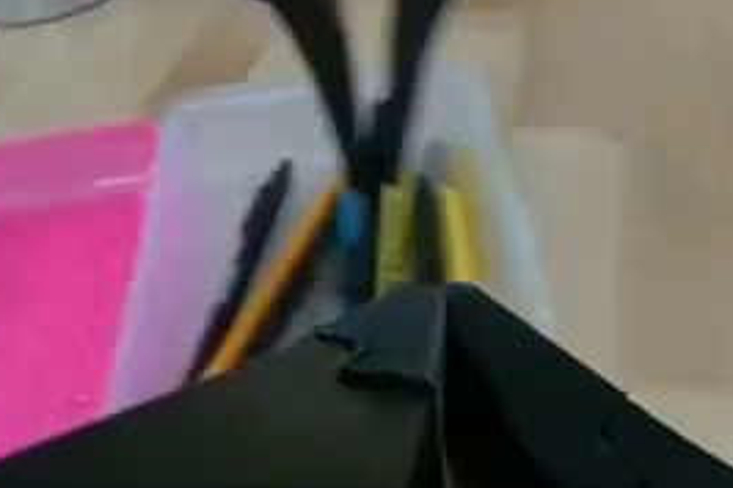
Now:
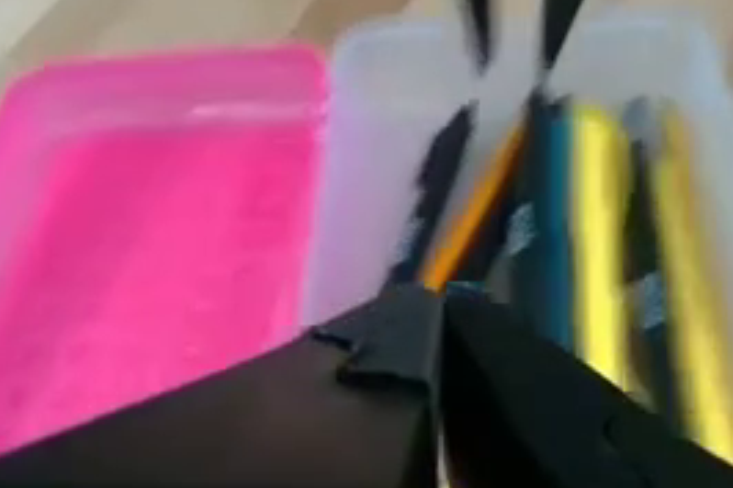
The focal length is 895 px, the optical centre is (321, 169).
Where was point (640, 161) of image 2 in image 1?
[433, 195]
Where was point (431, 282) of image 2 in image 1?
[250, 314]
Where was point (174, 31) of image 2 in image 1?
[32, 122]
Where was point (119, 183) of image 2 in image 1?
out of view
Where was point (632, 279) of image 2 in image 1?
hidden
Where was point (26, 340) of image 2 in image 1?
out of view
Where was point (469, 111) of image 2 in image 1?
[289, 165]
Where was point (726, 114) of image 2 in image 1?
[494, 144]
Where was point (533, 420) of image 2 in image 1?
on the gripper
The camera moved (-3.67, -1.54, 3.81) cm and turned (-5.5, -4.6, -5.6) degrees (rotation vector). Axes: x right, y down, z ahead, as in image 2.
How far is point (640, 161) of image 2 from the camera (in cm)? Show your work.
Same point in image 1: (433, 195)
Lens distortion: small
With the camera's turn undone = (433, 195) rotated by (5.5, 4.6, 5.6) degrees = (508, 123)
Shift in x = 508 − 640 = -132 px
Pixels from centre = 508 − 321 = 187 px
Depth = (focal length × move right − pixels from centre × move ahead) ÷ shift = (895 × (-3.67) − 187 × 3.81) ÷ (-132) = (-3284.65 − 712.47) ÷ (-132) = -3997.12 ÷ (-132) = 30.3 cm
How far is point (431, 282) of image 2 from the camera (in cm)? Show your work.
Same point in image 1: (250, 314)
Lens distortion: small
With the camera's turn undone = (250, 314) rotated by (5.5, 4.6, 5.6) degrees = (313, 223)
Shift in x = 313 − 431 = -118 px
Pixels from centre = 313 − 321 = -8 px
Depth = (focal length × move right − pixels from centre × move ahead) ÷ shift = (895 × (-3.67) − (-8) × 3.81) ÷ (-118) = (-3284.65 − (-30.48)) ÷ (-118) = -3254.17 ÷ (-118) = 27.6 cm
